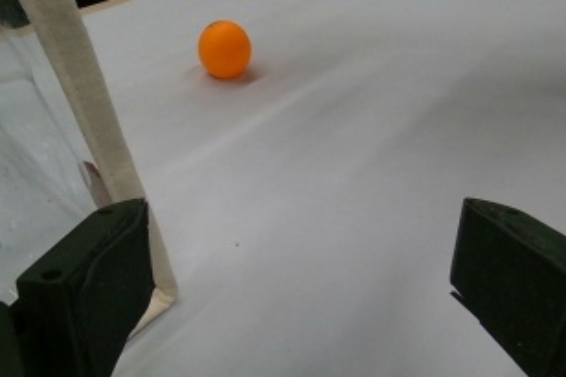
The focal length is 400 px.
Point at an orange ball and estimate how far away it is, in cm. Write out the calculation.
Location: (225, 48)
Edge pixels: (199, 50), (250, 50)
Span in the image = 250 - 199 = 51 px
True span ≈ 3.7 cm
Distance = focal length × true span / span in the image = 400 × 3.7 / 51 = 29.0 cm
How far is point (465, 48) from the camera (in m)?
0.35
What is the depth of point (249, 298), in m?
0.16
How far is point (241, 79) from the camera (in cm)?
30.5
